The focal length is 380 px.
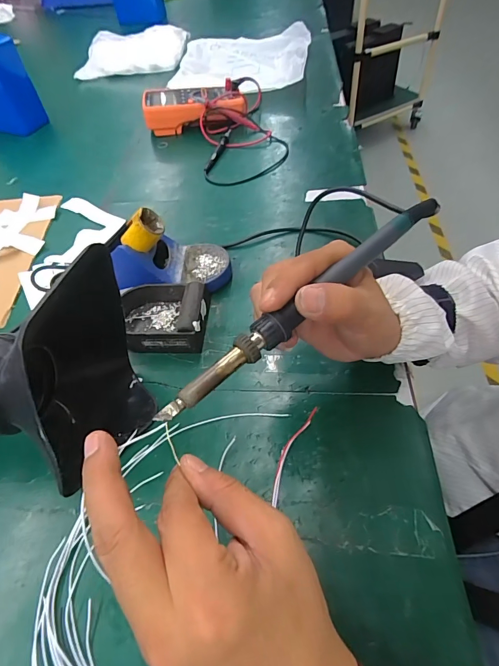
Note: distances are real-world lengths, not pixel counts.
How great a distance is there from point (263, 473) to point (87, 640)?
0.165 metres

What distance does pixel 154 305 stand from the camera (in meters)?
0.435

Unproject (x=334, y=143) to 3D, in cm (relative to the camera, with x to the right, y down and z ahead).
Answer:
(14.2, -31.7, 63.6)

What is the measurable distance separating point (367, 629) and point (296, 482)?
4.09 inches

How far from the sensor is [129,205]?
22.49 inches

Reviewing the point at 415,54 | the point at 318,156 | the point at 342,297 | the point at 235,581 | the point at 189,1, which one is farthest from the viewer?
the point at 415,54

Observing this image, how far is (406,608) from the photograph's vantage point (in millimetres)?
250

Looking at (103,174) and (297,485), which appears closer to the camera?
(297,485)

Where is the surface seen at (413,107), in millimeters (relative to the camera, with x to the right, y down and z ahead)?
(800, -1101, 1863)

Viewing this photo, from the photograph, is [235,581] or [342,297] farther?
[342,297]

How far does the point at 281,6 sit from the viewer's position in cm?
112.3

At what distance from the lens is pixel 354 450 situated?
319 millimetres

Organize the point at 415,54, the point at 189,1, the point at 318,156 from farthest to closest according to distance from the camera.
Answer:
the point at 415,54 → the point at 189,1 → the point at 318,156

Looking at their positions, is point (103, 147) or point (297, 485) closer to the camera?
point (297, 485)

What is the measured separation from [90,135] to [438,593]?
825 mm

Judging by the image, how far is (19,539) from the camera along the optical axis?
29.9cm

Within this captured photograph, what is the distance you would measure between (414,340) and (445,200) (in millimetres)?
1661

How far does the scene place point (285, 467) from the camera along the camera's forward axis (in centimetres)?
31.8

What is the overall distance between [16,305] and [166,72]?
706 millimetres

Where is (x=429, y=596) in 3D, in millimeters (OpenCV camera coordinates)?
(122, 179, 253)

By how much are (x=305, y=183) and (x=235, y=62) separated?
488 mm

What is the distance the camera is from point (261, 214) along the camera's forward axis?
1.736 feet

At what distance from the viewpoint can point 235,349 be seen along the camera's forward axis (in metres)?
0.225
